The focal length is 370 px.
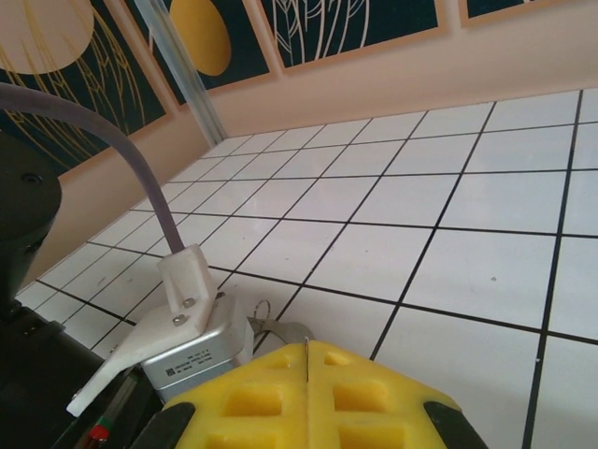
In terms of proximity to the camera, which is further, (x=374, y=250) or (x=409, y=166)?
(x=409, y=166)

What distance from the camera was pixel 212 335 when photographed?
15.3 centimetres

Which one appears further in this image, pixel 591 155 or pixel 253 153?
pixel 253 153

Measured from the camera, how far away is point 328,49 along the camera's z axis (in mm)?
671

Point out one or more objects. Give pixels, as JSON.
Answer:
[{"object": "keyring", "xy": [285, 329]}]

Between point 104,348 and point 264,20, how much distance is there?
629 millimetres

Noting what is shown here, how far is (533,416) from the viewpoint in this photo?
0.657 ft

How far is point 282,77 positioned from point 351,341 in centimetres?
62.8

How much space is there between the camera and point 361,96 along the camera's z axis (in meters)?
0.692

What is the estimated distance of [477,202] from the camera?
0.365 meters

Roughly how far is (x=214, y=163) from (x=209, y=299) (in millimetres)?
652

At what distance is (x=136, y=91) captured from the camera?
0.809m

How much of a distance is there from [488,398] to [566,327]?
0.072m

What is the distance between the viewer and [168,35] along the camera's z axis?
0.833 m

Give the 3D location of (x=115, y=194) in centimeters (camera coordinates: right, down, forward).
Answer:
(-38.8, -7.2, 77.6)

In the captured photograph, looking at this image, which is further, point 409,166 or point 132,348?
point 409,166

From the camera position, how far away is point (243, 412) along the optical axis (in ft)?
0.238

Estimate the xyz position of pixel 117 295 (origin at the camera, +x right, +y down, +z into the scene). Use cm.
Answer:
(-23.5, 8.6, 47.5)
